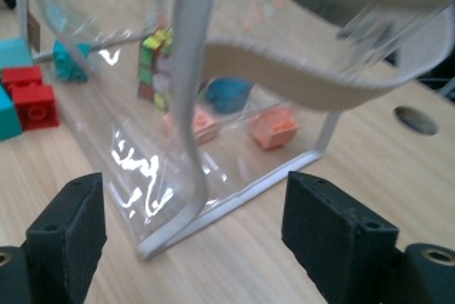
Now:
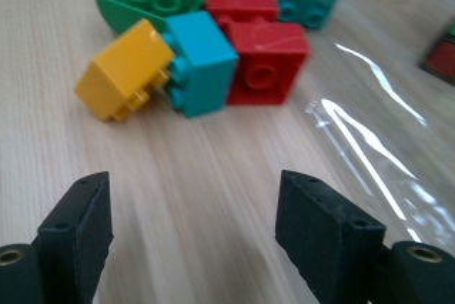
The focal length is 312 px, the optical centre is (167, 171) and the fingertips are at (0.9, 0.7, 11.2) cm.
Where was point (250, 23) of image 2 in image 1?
[26, 87]
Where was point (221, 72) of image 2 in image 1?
[8, 115]
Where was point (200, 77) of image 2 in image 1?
out of view
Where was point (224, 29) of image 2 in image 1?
[9, 92]
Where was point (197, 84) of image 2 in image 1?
out of view
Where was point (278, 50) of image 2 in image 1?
[38, 100]
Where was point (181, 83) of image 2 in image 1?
out of view
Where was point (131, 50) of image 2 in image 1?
out of view
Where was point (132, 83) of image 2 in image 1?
out of view
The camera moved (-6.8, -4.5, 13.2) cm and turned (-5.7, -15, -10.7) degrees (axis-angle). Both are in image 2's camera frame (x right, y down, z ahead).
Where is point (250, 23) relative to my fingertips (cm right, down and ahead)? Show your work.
Same point in image 1: (26, 87)
Lens distortion: small
Corrected for the turn = (26, 87) rotated by (5.7, 15, 10.7) degrees = (132, 43)
Disparity in x = 132 - 250 = -118 px
Pixels from centre = 132 - 167 = -35 px
Depth = (focal length × move right - pixels from centre × move ahead) / disparity = (312 × (-6.8) - (-35) × 13.2) / (-118) = (-2121.6 - (-462)) / (-118) = -1659.6 / (-118) = 14.1 cm
Right of the camera = (x - centre x) × depth / focal length = (250 - 167) × 14.1 / 312 = 3.8 cm
Down from the camera = (y - centre y) × depth / focal length = (23 - 171) × 14.1 / 312 = -6.7 cm
Offset = (right, down, depth) - fingertips = (3.8, -6.7, 14.1) - (0.9, 0.7, 11.2) = (2.9, -7.4, 2.9) cm
Would closing now pinch that exact spot? no
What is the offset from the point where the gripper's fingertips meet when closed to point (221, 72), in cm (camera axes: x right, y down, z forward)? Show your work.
Same point in image 1: (8, 115)
Lens distortion: small
Corrected for the turn = (8, 115) rotated by (5.7, 15, 10.7) degrees = (112, 69)
Disparity in x = 112 - 221 = -109 px
Pixels from centre = 112 - 167 = -55 px
Depth = (focal length × move right - pixels from centre × move ahead) / disparity = (312 × (-6.8) - (-55) × 13.2) / (-109) = (-2121.6 - (-726)) / (-109) = -1395.6 / (-109) = 12.8 cm
Right of the camera = (x - centre x) × depth / focal length = (221 - 167) × 12.8 / 312 = 2.2 cm
Down from the camera = (y - centre y) × depth / focal length = (72 - 171) × 12.8 / 312 = -4.1 cm
Offset = (right, down, depth) - fingertips = (2.2, -4.1, 12.8) - (0.9, 0.7, 11.2) = (1.3, -4.8, 1.6) cm
Would closing now pinch that exact spot? no
